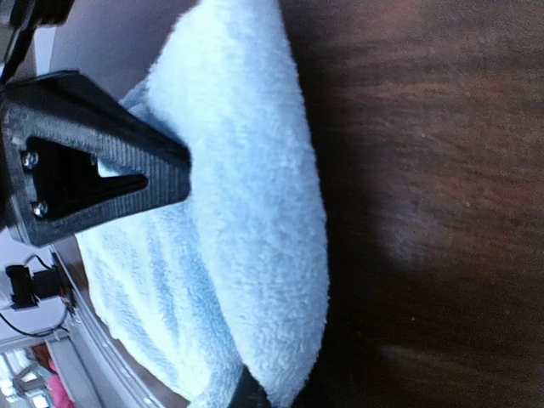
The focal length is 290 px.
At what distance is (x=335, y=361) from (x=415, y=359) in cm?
2.8

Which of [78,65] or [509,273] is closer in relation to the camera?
[509,273]

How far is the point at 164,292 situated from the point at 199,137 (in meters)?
0.075

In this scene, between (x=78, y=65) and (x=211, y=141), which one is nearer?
(x=211, y=141)

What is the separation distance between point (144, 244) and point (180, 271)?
1.42 inches

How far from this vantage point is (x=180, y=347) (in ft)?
0.365

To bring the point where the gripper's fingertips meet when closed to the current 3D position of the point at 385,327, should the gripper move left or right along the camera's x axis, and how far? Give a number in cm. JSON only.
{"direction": "right", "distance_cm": 3.0}

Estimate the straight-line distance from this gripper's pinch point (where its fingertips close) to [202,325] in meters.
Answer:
0.030

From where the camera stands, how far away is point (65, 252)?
41.6 centimetres

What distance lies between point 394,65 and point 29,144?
12.2cm

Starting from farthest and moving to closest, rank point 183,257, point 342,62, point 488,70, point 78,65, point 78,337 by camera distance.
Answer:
1. point 78,337
2. point 78,65
3. point 183,257
4. point 342,62
5. point 488,70

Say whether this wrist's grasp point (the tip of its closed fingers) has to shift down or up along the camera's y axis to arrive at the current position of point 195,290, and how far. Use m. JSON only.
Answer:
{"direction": "up", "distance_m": 0.022}

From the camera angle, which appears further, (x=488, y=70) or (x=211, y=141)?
(x=211, y=141)

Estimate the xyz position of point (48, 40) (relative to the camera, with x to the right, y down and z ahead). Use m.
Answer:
(-0.589, -0.420, 0.500)

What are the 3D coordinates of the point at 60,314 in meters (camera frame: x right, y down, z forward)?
(-0.577, 0.301, 0.580)

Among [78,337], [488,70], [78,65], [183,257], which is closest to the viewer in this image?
[488,70]

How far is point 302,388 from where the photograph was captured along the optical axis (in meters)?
0.067

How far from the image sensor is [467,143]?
56 mm

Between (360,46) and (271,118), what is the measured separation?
0.033m

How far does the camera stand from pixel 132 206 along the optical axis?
0.098 meters

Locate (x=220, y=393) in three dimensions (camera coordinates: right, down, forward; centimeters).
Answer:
(-2.0, 6.8, 8.6)

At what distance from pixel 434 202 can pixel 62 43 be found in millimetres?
596

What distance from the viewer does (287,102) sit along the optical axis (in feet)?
0.221

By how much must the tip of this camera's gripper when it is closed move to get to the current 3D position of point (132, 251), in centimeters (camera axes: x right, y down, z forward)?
(-8.0, -2.8, 4.9)

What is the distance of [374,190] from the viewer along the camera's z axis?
73 mm

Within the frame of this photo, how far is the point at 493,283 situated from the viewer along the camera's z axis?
0.178 ft

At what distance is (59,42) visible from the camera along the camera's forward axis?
1.280ft
